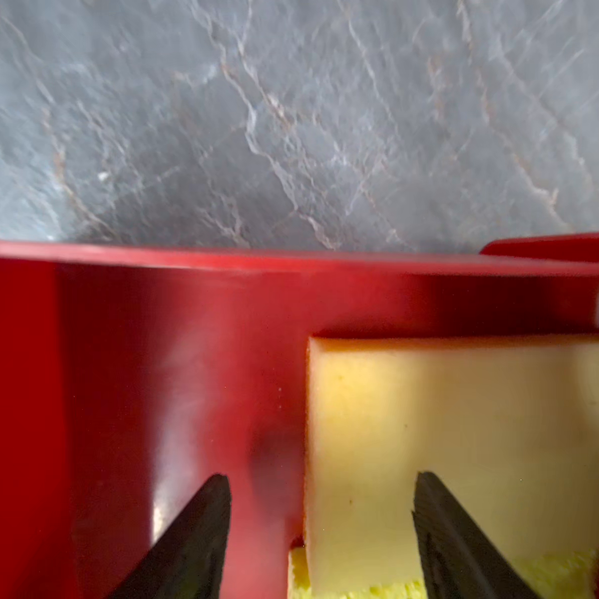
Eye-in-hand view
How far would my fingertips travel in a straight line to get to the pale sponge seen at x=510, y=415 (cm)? 6.1 centimeters
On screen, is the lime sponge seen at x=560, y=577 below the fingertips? yes
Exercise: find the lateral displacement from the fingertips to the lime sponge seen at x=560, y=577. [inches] right: 3.3 inches
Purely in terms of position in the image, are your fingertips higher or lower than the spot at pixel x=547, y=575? higher
